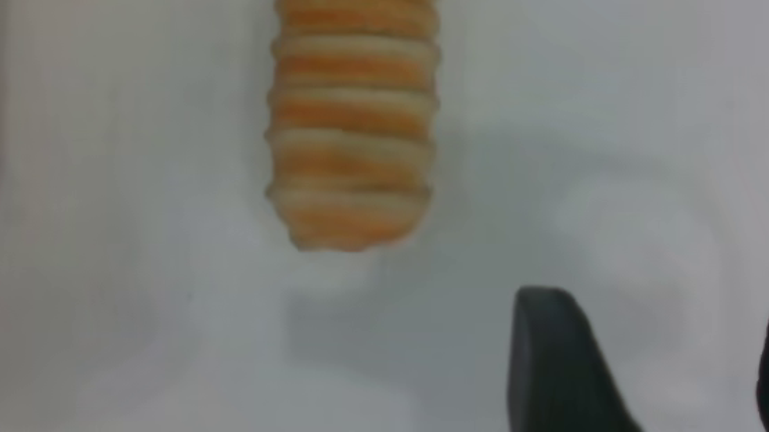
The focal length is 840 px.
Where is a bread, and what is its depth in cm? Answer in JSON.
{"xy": [352, 101], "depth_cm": 30.1}
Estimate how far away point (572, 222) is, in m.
0.342
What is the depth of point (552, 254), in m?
0.340
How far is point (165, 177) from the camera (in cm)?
33.6
